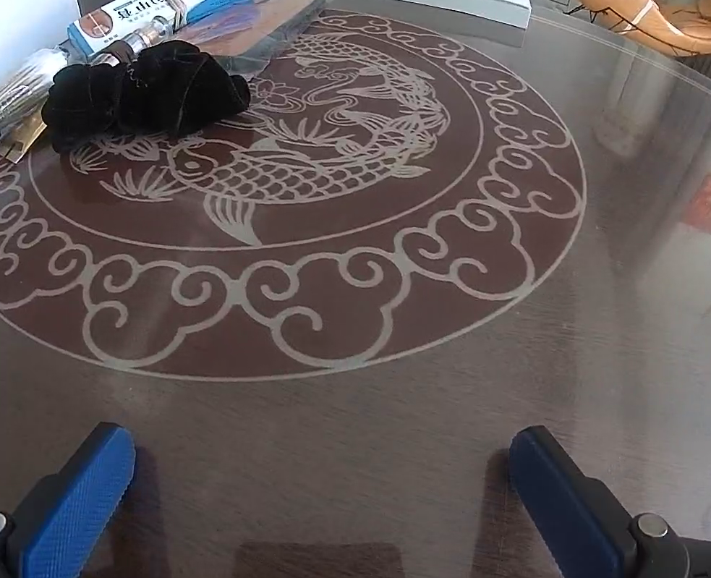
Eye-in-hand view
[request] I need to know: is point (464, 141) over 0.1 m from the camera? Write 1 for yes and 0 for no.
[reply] 1
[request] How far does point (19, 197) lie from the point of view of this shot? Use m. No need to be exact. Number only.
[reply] 0.17
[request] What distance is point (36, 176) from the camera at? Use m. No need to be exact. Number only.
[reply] 0.18
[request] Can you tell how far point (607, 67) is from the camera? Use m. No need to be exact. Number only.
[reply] 0.31
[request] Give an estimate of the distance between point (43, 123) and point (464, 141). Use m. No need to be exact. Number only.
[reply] 0.23
